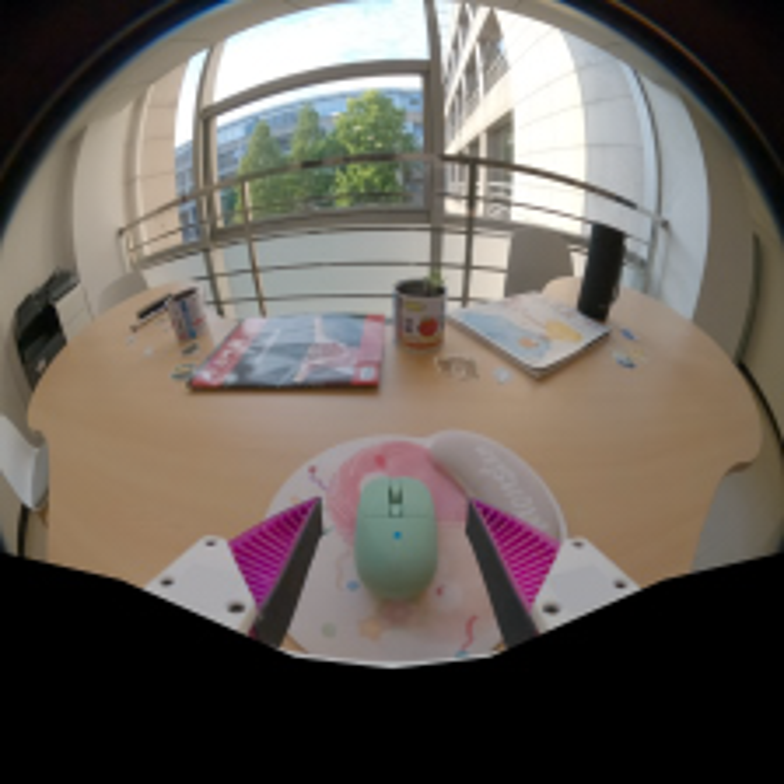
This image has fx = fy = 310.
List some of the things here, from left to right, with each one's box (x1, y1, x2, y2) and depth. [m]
1. pen cup: [168, 287, 206, 343], 0.465 m
2. red and gray magazine: [189, 315, 385, 392], 0.425 m
3. round pink mouse pad: [266, 434, 500, 665], 0.167 m
4. green computer mouse: [354, 476, 438, 598], 0.178 m
5. pen cup: [392, 280, 448, 350], 0.389 m
6. white chair: [504, 228, 574, 298], 1.134 m
7. black cylindrical speaker: [578, 224, 626, 322], 0.503 m

